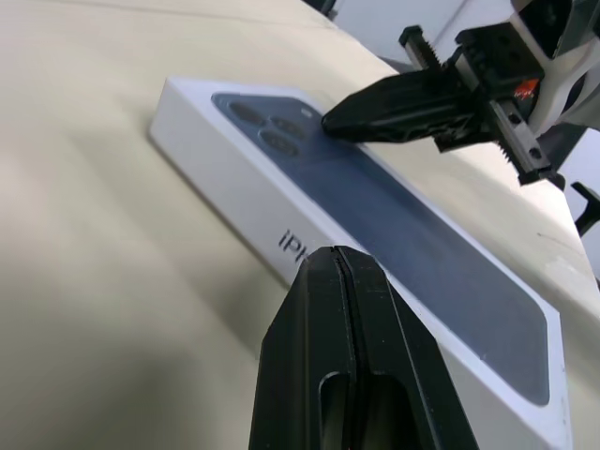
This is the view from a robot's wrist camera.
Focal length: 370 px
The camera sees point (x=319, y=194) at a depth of 0.136 m.
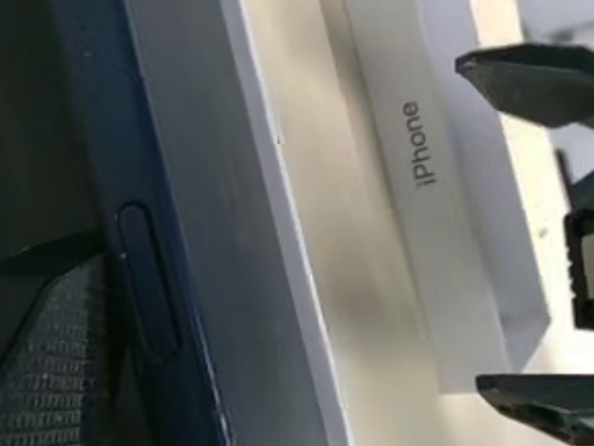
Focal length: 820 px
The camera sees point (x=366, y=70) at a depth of 0.300 m.
